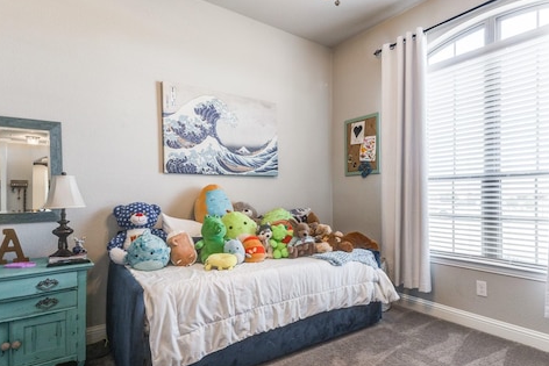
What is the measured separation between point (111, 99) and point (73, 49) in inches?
14.9

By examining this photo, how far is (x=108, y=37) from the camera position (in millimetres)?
2476

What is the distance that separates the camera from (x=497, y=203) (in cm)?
229

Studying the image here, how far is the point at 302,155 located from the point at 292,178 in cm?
30

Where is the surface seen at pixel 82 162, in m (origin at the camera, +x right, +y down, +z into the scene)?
(-1.35, -0.14, 2.33)

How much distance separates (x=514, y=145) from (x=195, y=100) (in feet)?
8.22

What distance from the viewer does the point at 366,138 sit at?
326cm

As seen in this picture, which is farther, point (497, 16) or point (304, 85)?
point (304, 85)

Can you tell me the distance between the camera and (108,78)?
246 cm

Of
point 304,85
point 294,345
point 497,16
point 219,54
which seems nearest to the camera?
point 294,345

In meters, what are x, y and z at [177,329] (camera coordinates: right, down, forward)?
(-0.48, 0.74, 1.58)

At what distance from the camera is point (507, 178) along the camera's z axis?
223cm

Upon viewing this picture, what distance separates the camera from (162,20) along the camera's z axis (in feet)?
8.86

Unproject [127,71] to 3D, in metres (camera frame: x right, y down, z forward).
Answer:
(-1.11, -0.84, 2.54)

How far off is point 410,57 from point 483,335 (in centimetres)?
230

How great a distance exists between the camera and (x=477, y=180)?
2.42m

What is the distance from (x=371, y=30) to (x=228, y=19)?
1.43m

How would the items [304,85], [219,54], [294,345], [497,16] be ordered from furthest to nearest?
[304,85], [219,54], [497,16], [294,345]

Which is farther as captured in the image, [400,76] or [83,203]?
[400,76]

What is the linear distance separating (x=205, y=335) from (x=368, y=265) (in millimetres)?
1335

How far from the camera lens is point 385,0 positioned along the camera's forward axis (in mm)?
2809

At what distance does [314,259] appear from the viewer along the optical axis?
2.28 meters

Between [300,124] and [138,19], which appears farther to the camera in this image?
[300,124]
